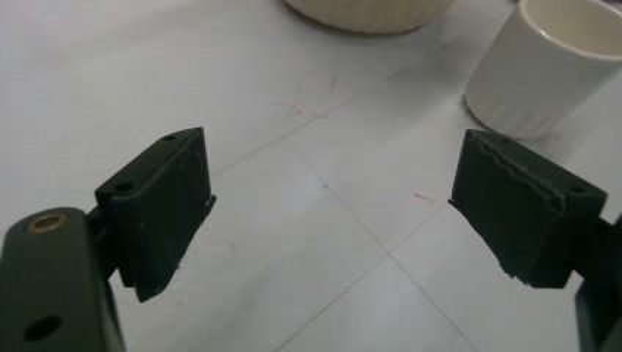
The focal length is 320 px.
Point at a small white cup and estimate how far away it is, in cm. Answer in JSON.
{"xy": [547, 62], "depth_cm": 16.4}
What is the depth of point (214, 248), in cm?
15.7
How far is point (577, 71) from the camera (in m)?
0.161
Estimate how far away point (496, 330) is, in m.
0.149
